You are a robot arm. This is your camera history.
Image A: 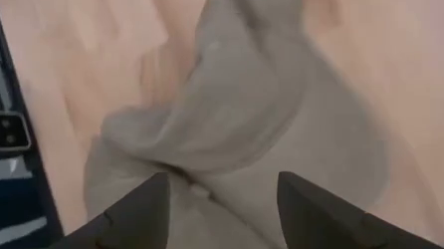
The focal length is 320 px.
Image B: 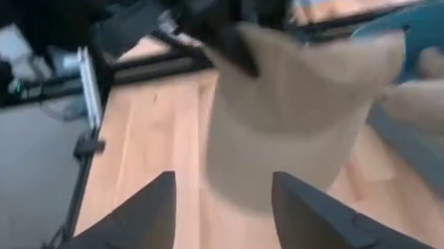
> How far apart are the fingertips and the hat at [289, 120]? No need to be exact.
~0.18 m
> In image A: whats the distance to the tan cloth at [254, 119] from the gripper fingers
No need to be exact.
~0.11 m
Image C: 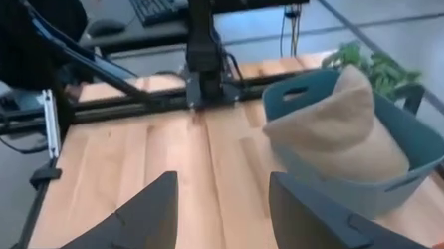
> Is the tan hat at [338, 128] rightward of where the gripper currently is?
Yes
